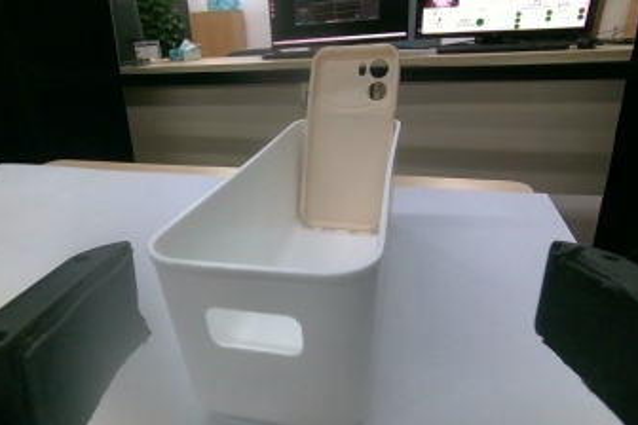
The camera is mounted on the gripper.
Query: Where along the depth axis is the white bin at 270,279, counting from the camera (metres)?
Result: 0.151 metres
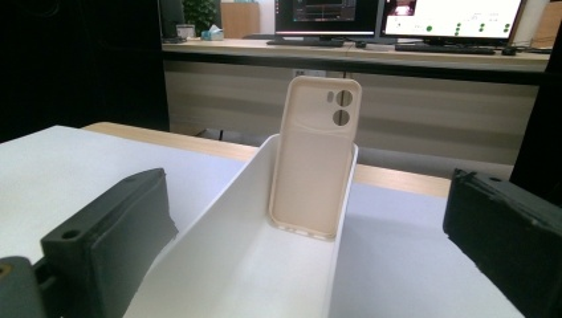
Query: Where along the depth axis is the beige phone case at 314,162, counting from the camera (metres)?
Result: 0.321 metres
